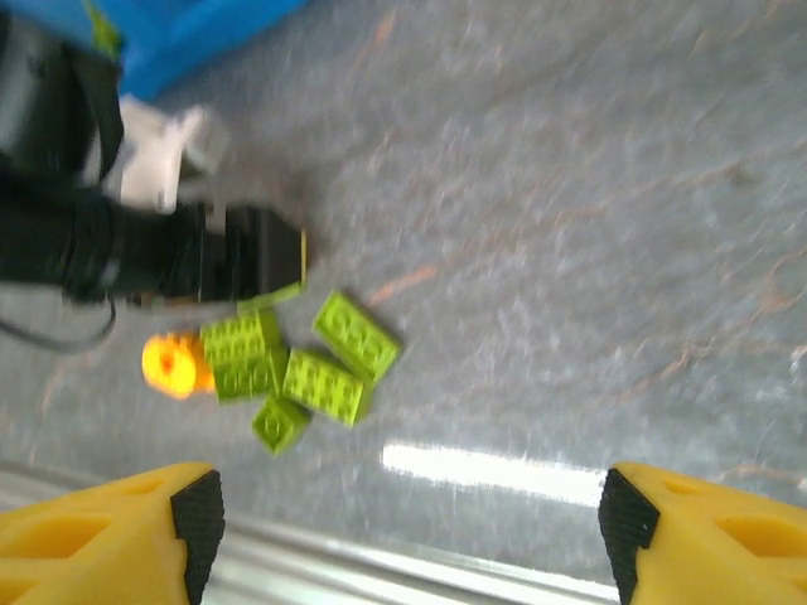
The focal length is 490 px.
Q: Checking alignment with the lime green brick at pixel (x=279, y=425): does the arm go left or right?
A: Left.
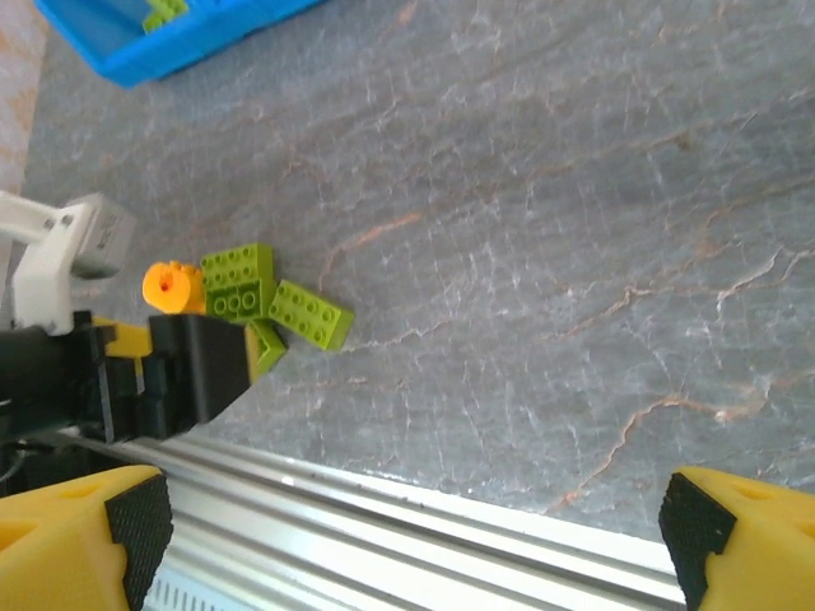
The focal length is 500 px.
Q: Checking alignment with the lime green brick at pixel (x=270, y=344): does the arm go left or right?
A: Left.
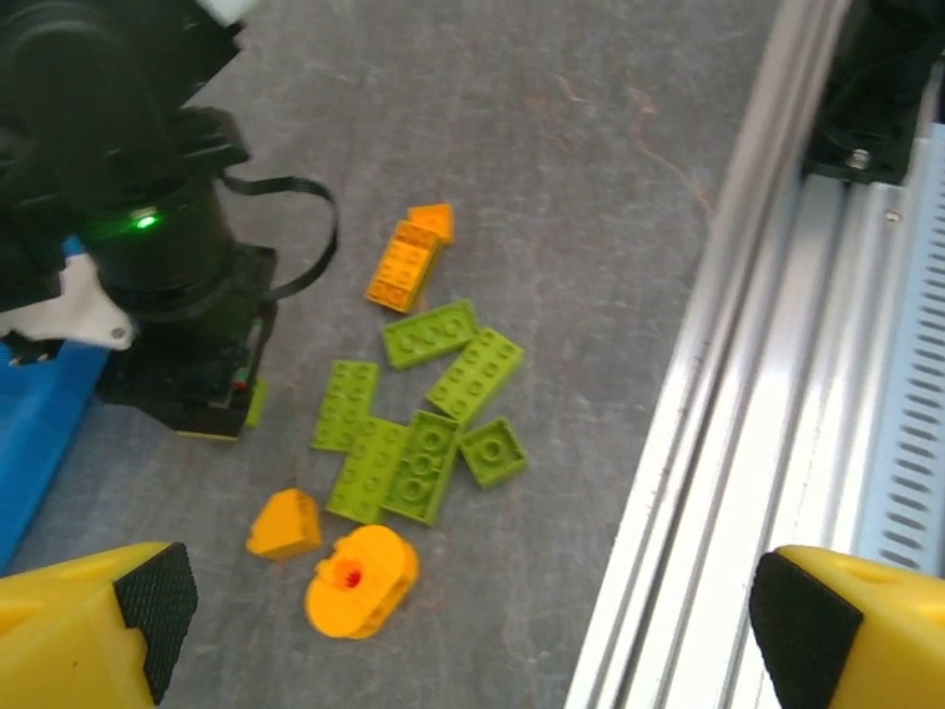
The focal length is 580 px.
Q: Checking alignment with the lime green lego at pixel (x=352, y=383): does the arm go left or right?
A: Left.
